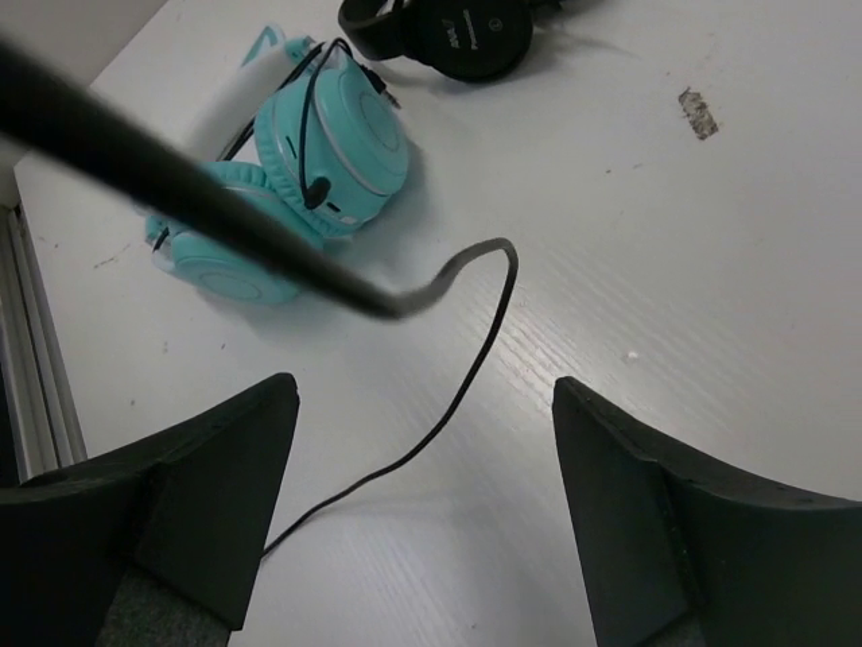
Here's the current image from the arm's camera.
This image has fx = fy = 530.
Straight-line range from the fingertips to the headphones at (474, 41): 217 mm.
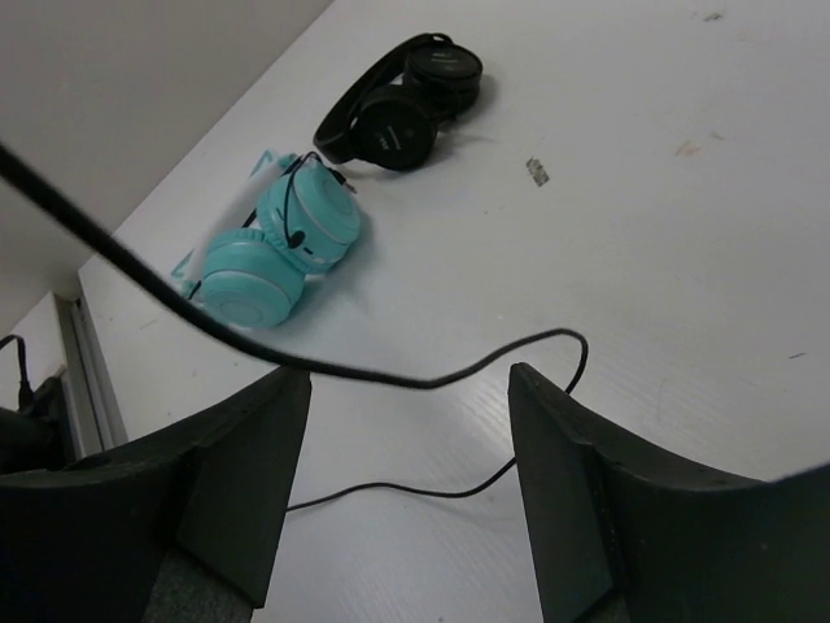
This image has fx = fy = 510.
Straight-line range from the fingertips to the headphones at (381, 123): 312 mm.
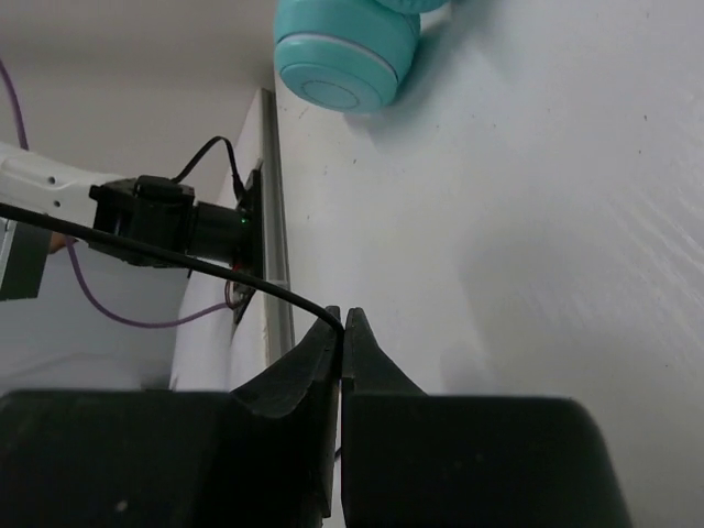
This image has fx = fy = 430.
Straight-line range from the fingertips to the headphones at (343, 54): 131 mm.
